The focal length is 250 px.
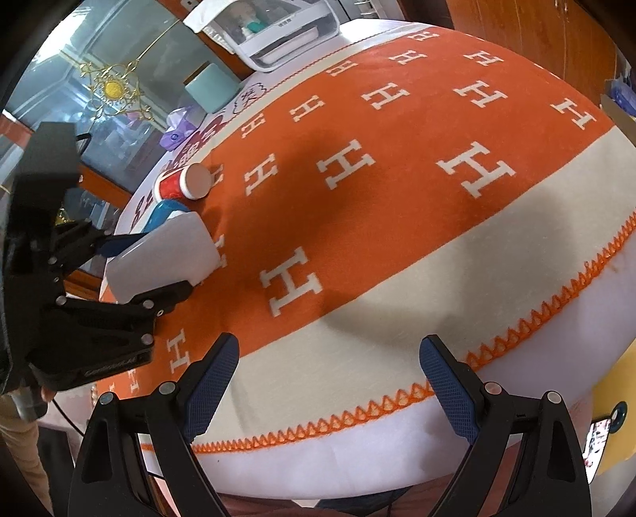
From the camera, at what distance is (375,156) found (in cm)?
20.1

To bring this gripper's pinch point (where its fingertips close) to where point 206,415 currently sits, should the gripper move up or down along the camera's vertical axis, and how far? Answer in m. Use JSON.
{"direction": "down", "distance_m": 0.018}

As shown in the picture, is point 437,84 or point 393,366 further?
point 437,84

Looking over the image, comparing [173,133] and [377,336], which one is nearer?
[377,336]

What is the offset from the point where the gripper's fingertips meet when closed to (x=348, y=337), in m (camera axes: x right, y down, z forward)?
(0.012, 0.007, 0.030)

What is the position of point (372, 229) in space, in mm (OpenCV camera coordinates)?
(33, -32, 178)

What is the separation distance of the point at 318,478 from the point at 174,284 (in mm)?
179

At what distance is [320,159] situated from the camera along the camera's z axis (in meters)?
0.231

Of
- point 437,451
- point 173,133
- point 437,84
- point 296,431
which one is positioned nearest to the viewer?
point 437,451

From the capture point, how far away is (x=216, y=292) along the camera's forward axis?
236 millimetres

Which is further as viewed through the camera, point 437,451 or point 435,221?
point 435,221

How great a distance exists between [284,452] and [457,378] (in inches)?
5.79

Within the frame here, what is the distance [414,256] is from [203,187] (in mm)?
309

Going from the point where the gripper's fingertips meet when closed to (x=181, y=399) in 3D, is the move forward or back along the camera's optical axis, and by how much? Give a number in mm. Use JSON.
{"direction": "back", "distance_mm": 65}

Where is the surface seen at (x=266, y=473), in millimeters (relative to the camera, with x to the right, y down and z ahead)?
(-51, 167, 147)

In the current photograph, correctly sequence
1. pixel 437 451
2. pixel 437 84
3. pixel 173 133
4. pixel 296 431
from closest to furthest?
pixel 437 451 < pixel 296 431 < pixel 437 84 < pixel 173 133

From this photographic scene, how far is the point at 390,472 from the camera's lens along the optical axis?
11.3 cm

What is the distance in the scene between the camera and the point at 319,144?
0.242 metres

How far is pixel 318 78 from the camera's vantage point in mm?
316

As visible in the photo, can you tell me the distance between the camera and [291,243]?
0.209 m

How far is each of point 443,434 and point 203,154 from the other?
548mm

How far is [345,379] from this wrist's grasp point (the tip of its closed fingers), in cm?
4.1

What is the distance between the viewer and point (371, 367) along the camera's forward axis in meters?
0.145

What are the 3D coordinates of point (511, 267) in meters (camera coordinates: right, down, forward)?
(0.116, -0.003, 0.122)

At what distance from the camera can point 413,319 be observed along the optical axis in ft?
0.472

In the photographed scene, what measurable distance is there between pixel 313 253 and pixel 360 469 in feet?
0.546

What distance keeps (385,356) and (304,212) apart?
140mm
